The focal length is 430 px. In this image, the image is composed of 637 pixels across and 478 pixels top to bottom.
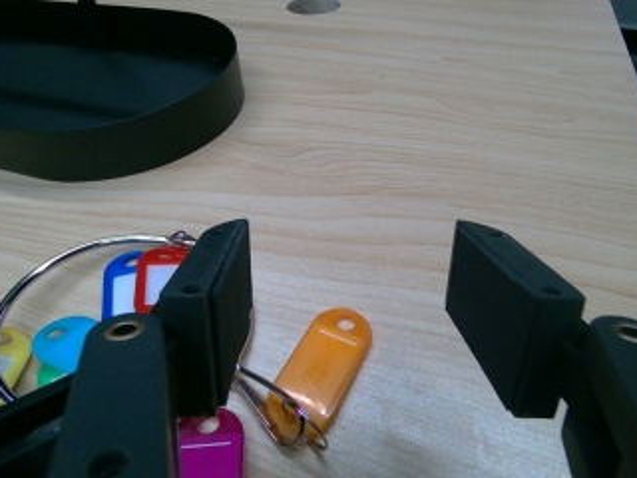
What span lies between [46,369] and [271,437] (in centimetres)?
7.9

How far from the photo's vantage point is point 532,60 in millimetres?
300

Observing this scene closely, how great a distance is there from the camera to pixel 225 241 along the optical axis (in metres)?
0.092

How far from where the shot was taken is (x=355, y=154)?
8.97 inches

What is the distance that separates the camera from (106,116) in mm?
266

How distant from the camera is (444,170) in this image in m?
0.216

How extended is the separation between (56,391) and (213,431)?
2.73 inches

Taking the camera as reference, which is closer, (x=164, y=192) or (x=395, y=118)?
(x=164, y=192)

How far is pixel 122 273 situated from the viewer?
0.169 metres

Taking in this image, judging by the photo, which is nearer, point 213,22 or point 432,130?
point 432,130

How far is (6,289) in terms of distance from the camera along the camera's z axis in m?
0.172

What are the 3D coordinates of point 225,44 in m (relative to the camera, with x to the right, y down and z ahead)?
(-0.061, -0.127, 0.282)

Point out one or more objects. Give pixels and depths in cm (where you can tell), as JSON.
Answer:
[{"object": "metal ring", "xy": [20, 287]}, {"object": "orange tag", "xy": [323, 359], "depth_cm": 14.1}]

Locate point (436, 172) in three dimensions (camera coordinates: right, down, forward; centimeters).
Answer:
(5.9, -3.3, 21.5)

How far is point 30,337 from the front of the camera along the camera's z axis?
0.509 feet

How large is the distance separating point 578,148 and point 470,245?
176 mm

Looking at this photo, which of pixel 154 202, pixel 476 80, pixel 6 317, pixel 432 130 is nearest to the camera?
pixel 6 317
